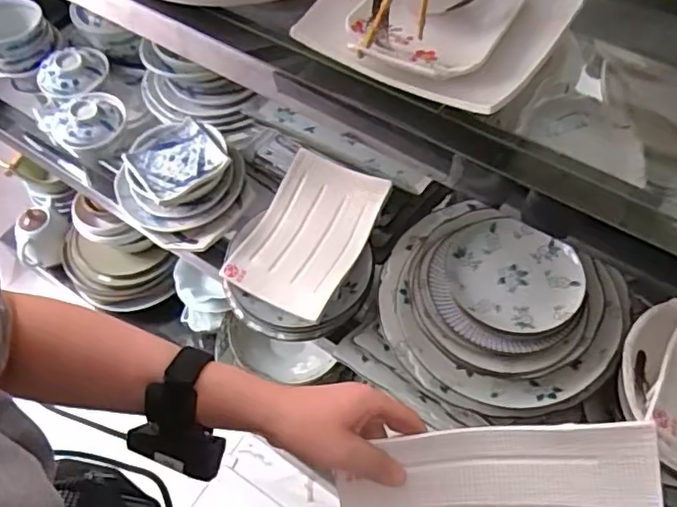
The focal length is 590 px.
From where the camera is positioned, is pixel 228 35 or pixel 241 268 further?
pixel 241 268

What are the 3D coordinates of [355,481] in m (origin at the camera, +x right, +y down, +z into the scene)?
(0.011, 0.164, 0.415)

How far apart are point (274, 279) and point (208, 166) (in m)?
0.25

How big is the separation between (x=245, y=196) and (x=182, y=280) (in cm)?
48.7

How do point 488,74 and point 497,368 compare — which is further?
point 497,368

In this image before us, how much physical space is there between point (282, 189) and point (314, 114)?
0.12 meters

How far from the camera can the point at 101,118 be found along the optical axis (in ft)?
3.25

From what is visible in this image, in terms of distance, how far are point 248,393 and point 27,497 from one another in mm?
167

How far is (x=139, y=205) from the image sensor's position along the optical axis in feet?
2.98

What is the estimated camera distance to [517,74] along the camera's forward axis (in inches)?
21.37

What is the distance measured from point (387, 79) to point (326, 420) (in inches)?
13.03

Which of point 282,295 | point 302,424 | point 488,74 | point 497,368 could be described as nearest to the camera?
point 302,424

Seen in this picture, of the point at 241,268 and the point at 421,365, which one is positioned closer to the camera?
the point at 421,365

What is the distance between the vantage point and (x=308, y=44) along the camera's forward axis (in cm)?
58.5

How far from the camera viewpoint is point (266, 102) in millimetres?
905

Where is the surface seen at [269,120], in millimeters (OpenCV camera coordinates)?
(-108, -203, 911)

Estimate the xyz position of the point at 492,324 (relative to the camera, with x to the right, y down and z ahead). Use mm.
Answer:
(166, 78, 641)

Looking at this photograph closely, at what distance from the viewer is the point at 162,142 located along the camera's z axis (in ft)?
3.04

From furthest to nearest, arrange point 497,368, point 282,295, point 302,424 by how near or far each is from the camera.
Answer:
1. point 282,295
2. point 497,368
3. point 302,424

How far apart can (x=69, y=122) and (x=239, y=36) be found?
1.472 ft

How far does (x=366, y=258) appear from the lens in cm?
80.1

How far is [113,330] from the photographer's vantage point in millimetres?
404

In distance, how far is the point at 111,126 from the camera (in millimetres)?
996
